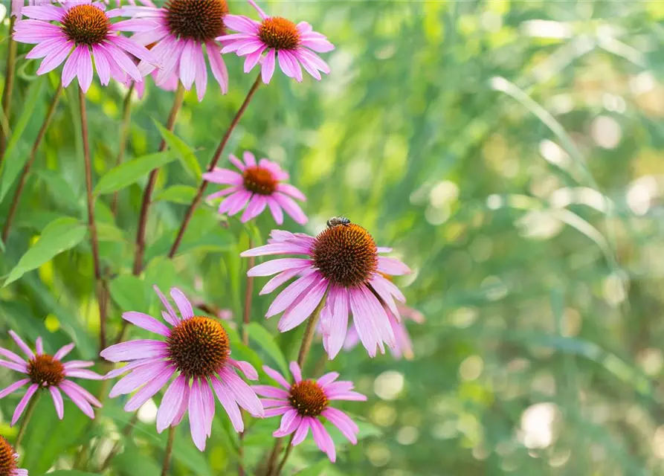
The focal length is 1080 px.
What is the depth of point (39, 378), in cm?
54.9
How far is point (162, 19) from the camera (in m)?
0.57
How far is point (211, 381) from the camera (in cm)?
51.3
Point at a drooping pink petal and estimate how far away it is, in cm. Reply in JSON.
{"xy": [134, 350], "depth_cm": 50.3}
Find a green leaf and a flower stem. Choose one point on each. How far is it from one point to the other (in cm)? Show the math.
Green leaf: at (49, 245), depth ≈ 57.9 cm
Flower stem: at (91, 220), depth ≈ 61.2 cm
Offset across the image ≈ 2.1 cm
Depth offset = 61.2 - 57.9 = 3.3 cm
Distance = sqrt(offset across the image^2 + depth offset^2) = sqrt(2.1^2 + 3.3^2) = 3.9 cm
